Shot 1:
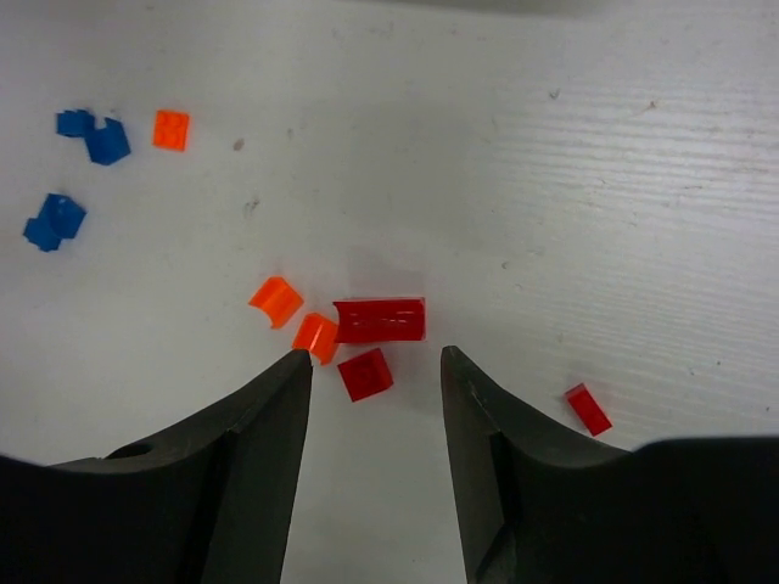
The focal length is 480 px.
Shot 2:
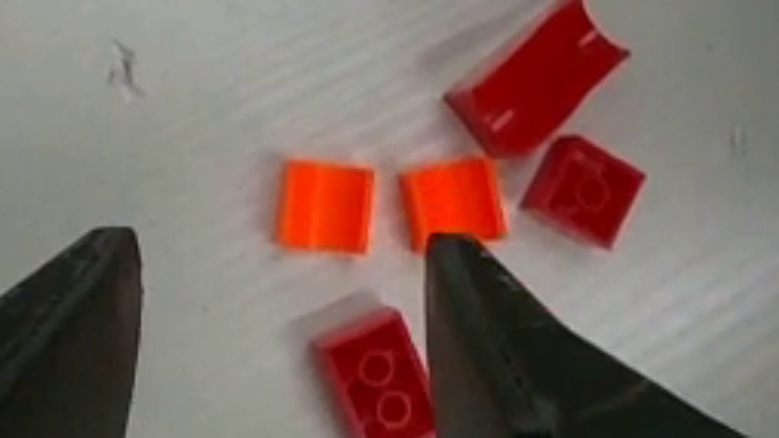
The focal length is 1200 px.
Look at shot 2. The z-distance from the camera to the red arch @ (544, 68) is 0.220 meters.
